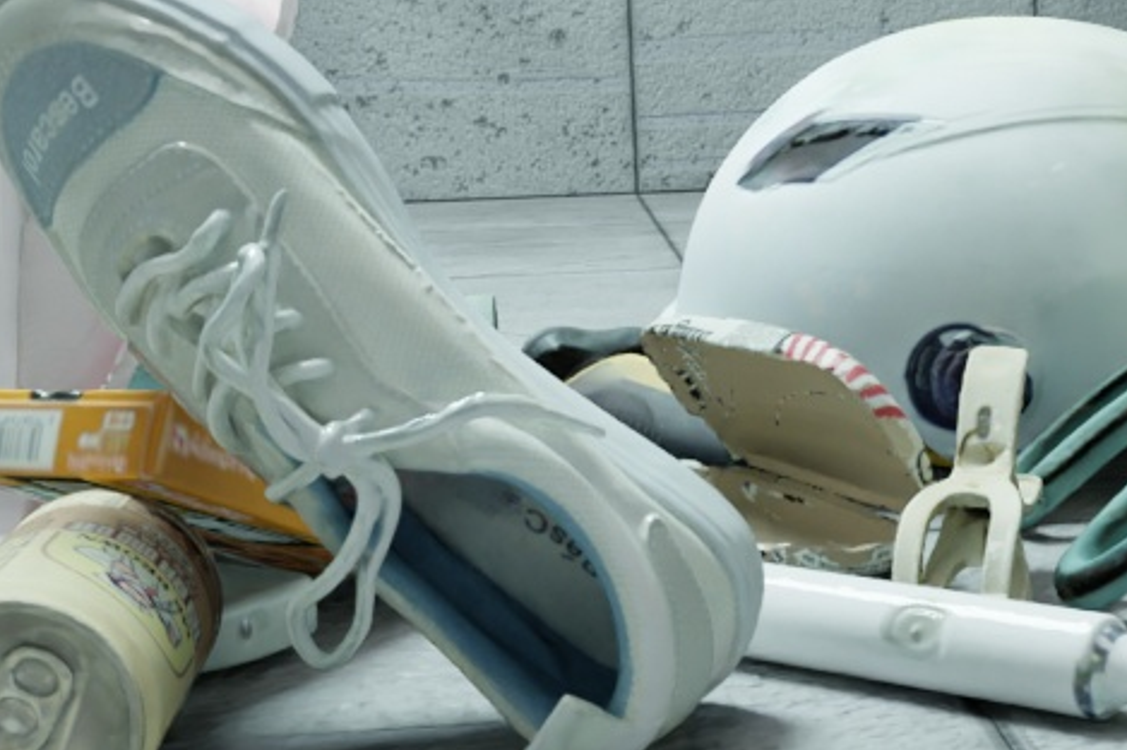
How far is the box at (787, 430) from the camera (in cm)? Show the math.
Opposite edges: (685, 316), (880, 574)
Real size across the line of sight ≈ 10.4 cm
Apparent size = √((880 − 685)² + (574 − 316)²) = 323 px
Focal length ≈ 2200 px
Depth = focal length × real size / apparent size = 2200 × 10.4 / 323 = 70.8 cm
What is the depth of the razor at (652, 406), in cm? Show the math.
Opposite edges: (556, 326), (754, 466)
Real size across the line of sight ≈ 9.2 cm
Apparent size = √((754 − 556)² + (466 − 326)²) = 242 px
Depth = focal length × real size / apparent size = 2200 × 9.2 / 242 = 83.6 cm
